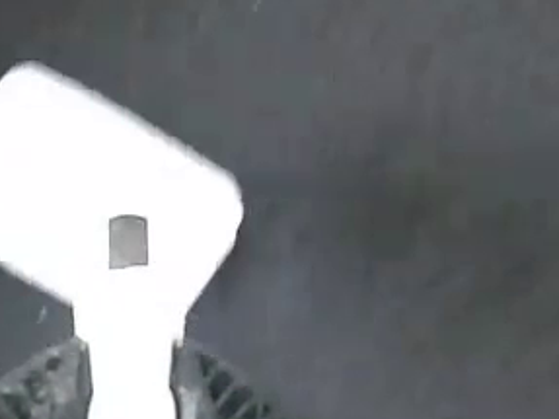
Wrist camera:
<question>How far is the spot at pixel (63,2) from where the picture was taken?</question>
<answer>Roughly 163 mm</answer>
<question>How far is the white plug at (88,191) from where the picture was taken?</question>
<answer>Roughly 145 mm</answer>
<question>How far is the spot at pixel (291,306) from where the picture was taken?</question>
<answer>Roughly 180 mm</answer>
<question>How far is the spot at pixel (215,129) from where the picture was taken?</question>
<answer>Roughly 171 mm</answer>
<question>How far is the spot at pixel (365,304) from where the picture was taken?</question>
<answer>Roughly 182 mm</answer>
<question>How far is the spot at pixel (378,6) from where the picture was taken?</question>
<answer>Roughly 168 mm</answer>
